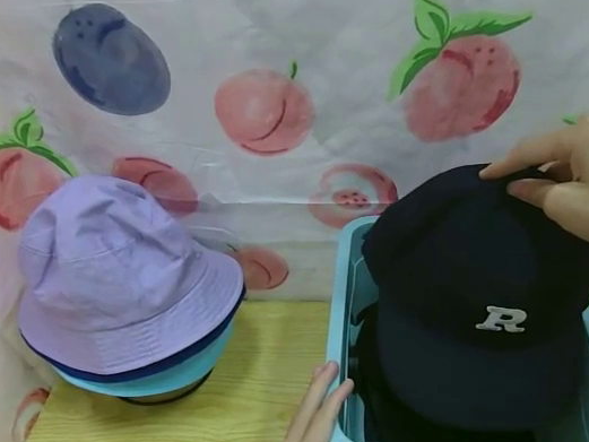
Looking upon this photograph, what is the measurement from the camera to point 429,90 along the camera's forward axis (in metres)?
0.515

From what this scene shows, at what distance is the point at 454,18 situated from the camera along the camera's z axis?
47.3cm

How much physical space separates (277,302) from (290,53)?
38.2 centimetres

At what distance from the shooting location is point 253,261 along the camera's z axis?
682mm

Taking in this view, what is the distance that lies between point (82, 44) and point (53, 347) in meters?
0.314

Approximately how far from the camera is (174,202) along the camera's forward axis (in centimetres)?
62.1

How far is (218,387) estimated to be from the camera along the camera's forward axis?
0.633 metres

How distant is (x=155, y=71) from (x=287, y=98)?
0.395 ft

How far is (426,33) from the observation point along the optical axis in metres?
0.475

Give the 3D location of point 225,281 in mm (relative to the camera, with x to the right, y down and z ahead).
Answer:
(-72, 70, 558)

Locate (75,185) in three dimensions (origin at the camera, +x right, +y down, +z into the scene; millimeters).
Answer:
(-198, -35, 497)

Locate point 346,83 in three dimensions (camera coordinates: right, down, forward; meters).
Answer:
(0.046, -0.134, 0.510)

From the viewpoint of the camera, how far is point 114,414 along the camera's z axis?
0.605m

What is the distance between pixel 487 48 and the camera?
1.606 ft

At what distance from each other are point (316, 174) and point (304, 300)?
24.0 centimetres

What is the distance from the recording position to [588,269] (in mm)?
399

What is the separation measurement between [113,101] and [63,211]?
5.24 inches

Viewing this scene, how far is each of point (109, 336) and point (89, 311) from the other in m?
0.036
